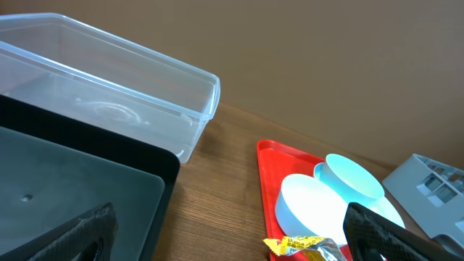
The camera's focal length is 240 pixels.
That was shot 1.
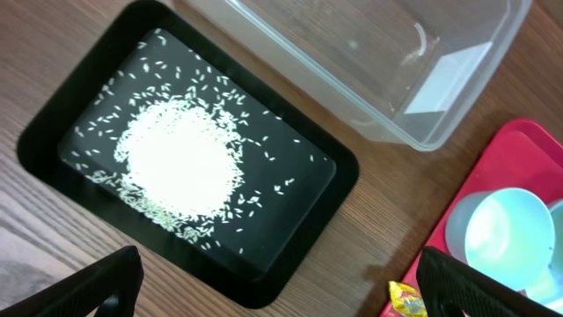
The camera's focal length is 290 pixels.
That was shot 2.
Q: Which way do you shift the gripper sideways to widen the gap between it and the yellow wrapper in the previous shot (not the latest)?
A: left
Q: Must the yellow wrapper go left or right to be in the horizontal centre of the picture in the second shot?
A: left
